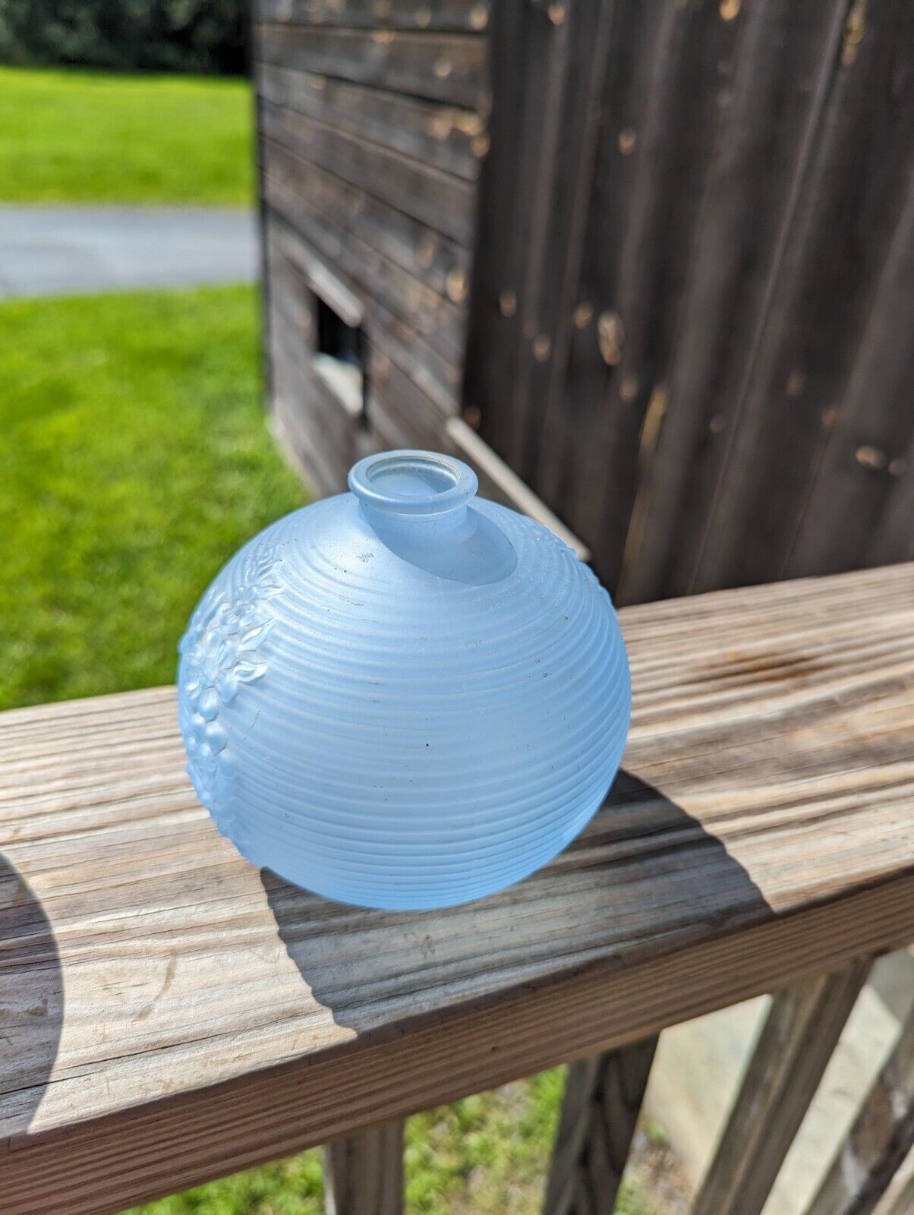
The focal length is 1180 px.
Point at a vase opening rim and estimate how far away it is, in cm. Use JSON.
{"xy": [412, 483], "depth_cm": 38.6}
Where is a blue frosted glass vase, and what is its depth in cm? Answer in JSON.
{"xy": [404, 692], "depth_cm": 35.2}
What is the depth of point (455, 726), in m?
0.35
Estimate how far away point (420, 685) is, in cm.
35.2
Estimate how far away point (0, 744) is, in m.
0.45
